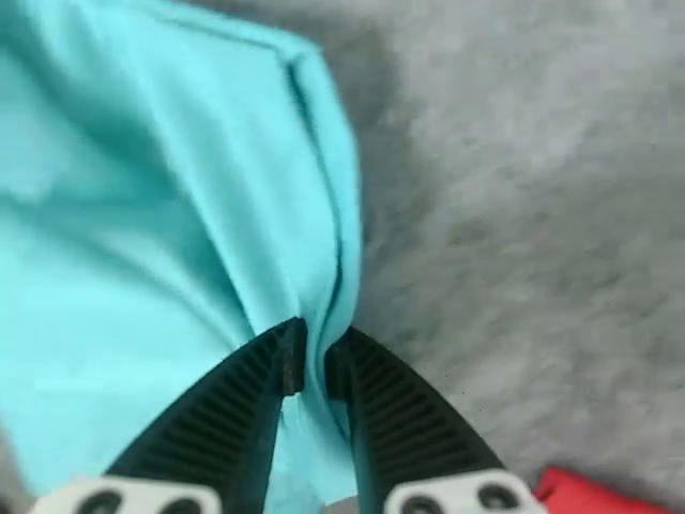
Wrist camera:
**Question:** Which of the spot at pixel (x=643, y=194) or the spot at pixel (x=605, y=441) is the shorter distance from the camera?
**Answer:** It looks like the spot at pixel (x=643, y=194) is nearer.

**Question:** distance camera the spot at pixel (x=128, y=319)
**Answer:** Its depth is about 15.1 centimeters.

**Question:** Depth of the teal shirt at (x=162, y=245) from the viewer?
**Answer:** I'd say 13.6 centimeters.

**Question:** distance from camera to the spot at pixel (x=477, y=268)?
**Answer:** Roughly 14.1 centimeters.

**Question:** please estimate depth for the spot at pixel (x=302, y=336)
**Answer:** I'd say 13.0 centimeters.

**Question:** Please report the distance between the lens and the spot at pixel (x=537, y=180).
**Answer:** Roughly 12.6 centimeters from the viewpoint.

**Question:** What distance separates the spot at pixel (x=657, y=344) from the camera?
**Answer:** The depth is 14.8 centimeters.

